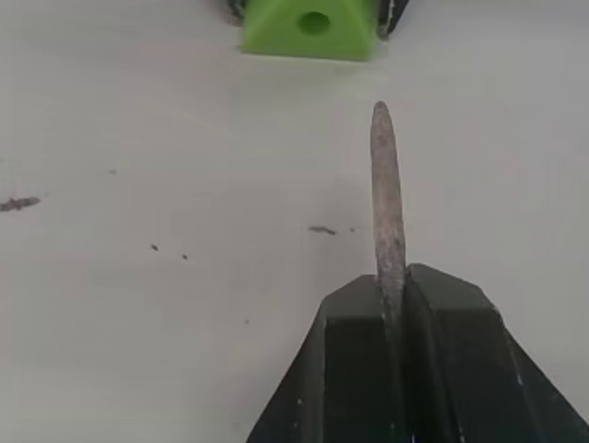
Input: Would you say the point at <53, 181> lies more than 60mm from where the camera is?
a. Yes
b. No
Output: a
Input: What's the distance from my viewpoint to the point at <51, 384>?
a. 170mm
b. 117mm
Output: b
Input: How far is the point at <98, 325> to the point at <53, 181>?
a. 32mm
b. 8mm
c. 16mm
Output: a
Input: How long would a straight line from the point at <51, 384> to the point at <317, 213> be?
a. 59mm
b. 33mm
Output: a
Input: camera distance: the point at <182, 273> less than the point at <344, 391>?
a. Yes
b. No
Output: b
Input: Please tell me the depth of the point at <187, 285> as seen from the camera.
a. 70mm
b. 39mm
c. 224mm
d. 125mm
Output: d
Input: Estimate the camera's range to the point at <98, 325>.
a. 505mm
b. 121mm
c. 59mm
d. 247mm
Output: b
